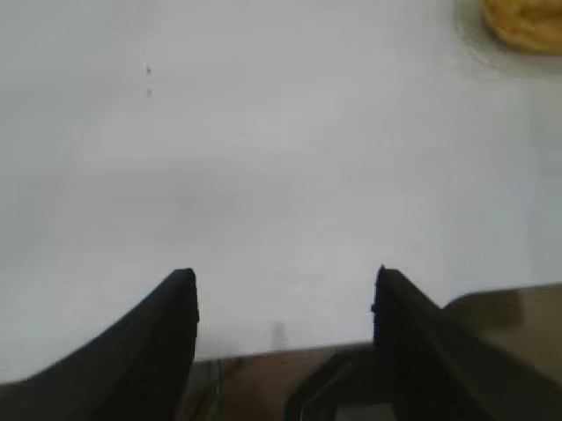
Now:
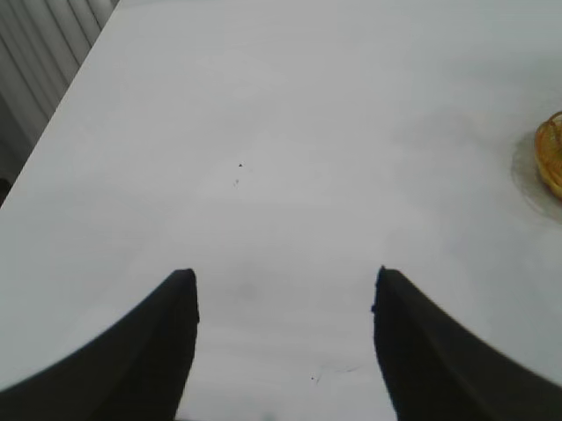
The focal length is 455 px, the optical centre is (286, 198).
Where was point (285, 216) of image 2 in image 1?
[215, 119]
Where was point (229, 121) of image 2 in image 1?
[126, 10]
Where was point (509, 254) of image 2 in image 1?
[457, 118]
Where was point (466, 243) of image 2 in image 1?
[412, 114]
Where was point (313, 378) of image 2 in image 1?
[274, 286]
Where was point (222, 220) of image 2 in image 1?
[145, 137]
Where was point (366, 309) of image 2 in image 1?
[318, 206]
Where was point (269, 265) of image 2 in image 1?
[208, 179]
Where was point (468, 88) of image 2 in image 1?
out of view
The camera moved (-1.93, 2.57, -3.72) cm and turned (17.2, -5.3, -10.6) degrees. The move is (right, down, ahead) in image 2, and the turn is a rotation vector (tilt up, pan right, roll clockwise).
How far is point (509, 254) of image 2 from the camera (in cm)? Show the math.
In image 1: (457, 118)
Lens distortion: small
Corrected for the turn = (457, 118) rotated by (-17.2, 5.3, 10.6) degrees = (507, 293)
Parallax in y = 293 - 254 = 39 px
Pixels from centre = 293 - 198 = 95 px
Depth = (focal length * move down - pixels from centre * move ahead) / parallax = (455 * 2.57 - 95 * (-3.72)) / 39 = (1169.35 - (-353.4)) / 39 = 1522.75 / 39 = 39.0 cm
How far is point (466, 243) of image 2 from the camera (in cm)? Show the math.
In image 1: (412, 114)
Lens distortion: small
Corrected for the turn = (412, 114) rotated by (-17.2, 5.3, 10.6) degrees = (459, 280)
Parallax in y = 280 - 243 = 37 px
Pixels from centre = 280 - 198 = 82 px
Depth = (focal length * move down - pixels from centre * move ahead) / parallax = (455 * 2.57 - 82 * (-3.72)) / 37 = (1169.35 - (-305.04)) / 37 = 1474.39 / 37 = 39.8 cm
